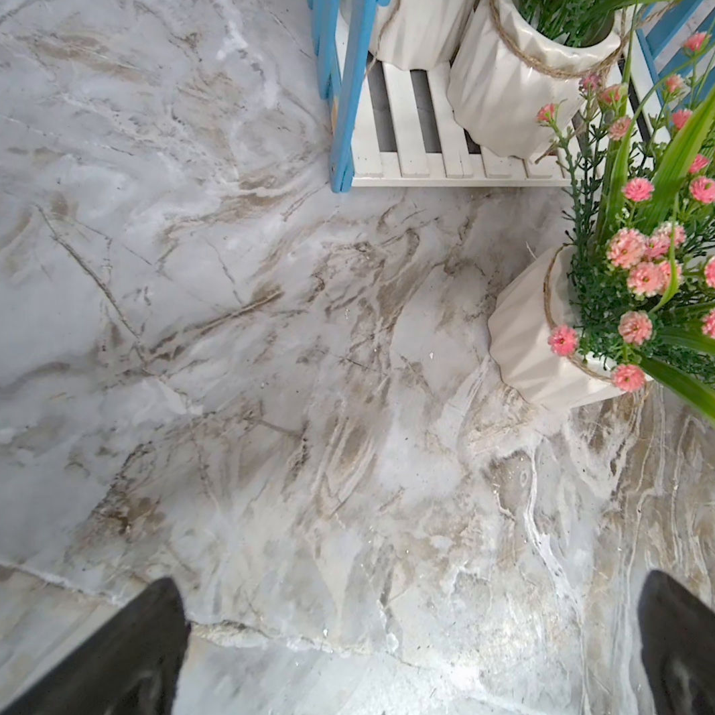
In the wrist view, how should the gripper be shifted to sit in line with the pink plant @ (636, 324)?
Right 9.9 cm; up 0.3 cm.

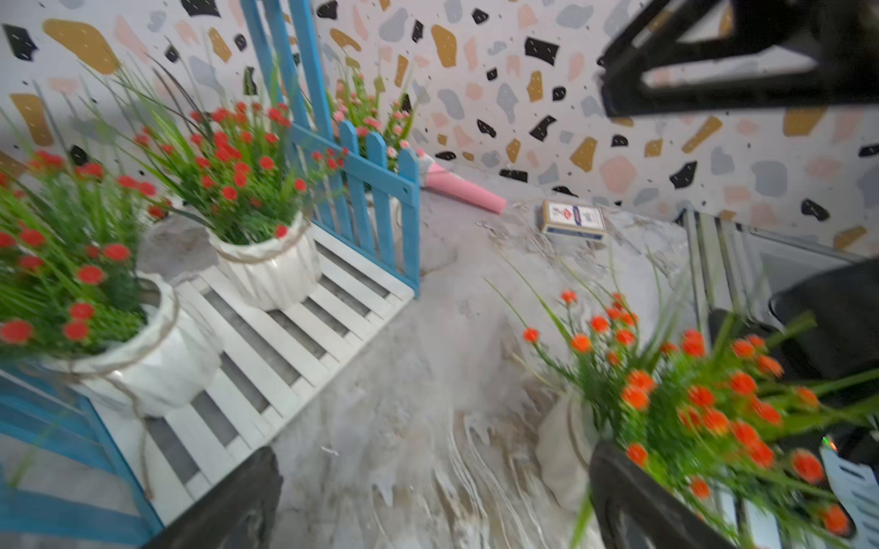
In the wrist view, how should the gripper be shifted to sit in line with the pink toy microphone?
Right 0.4 cm; up 0.6 cm.

